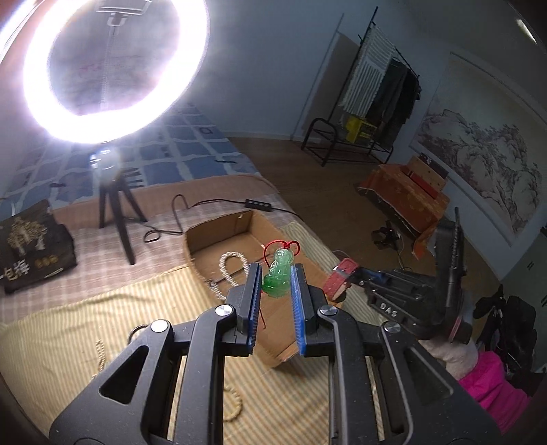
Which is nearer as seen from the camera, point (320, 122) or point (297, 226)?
point (297, 226)

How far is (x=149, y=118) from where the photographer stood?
0.775 ft

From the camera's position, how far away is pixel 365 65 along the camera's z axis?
140.2 cm

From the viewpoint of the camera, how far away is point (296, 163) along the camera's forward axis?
171.0 centimetres

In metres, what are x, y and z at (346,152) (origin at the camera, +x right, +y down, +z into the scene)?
(0.909, -0.803, 2.465)

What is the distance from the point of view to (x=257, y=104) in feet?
5.48

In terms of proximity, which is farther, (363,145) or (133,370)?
(363,145)

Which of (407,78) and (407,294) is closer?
(407,294)

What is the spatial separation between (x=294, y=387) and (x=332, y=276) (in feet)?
0.65

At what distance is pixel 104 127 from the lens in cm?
19.5

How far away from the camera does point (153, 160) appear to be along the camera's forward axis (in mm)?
598

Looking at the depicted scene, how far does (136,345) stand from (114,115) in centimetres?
28.4

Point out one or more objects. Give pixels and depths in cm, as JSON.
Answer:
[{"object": "green pendant", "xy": [278, 276], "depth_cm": 11.7}]

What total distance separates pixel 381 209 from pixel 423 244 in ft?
1.51

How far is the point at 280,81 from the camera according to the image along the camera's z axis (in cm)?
161.0

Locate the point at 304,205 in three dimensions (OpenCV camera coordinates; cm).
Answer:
(18.5, -6.3, 127.0)

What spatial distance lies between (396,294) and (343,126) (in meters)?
2.11

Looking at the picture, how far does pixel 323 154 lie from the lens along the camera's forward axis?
80.29 inches
